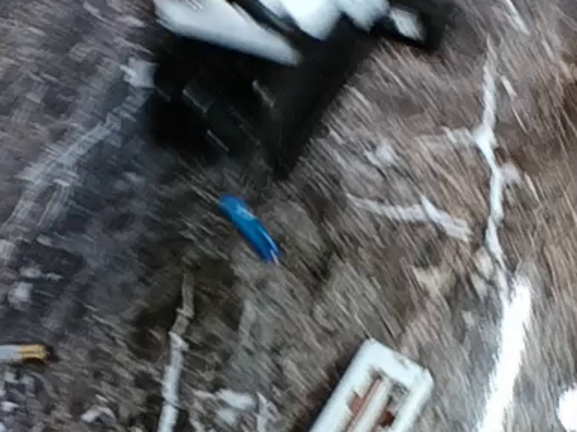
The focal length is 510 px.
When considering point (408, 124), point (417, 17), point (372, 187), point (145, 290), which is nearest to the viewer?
point (417, 17)

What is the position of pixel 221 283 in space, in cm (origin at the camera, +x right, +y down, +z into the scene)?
(-3.4, 3.4, 26.0)

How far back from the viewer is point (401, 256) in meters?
0.267

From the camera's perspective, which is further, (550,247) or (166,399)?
(550,247)

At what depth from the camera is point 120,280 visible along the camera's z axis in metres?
0.261

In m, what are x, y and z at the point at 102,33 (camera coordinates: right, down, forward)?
(-0.138, -0.142, 0.357)

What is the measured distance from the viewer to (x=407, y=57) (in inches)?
13.31

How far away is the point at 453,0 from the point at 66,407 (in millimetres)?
389

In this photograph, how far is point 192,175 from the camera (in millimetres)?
292

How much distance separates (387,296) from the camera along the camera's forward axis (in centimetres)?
25.6

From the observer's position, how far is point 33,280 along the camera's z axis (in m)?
0.261

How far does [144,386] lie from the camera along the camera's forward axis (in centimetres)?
23.4

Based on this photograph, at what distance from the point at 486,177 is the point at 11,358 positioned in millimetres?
285

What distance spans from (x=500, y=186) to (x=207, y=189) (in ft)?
0.563

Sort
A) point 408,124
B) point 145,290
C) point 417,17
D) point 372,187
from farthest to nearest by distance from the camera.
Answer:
1. point 408,124
2. point 372,187
3. point 145,290
4. point 417,17

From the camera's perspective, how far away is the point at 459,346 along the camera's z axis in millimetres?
244

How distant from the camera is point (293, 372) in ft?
0.780

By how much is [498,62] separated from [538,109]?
0.047 meters

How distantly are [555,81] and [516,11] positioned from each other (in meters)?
0.077

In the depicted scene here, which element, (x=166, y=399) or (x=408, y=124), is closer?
(x=166, y=399)

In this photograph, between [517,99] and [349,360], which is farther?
[517,99]

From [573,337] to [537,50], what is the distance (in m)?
0.218

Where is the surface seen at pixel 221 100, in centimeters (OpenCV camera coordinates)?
(-1.5, -2.6, 11.4)
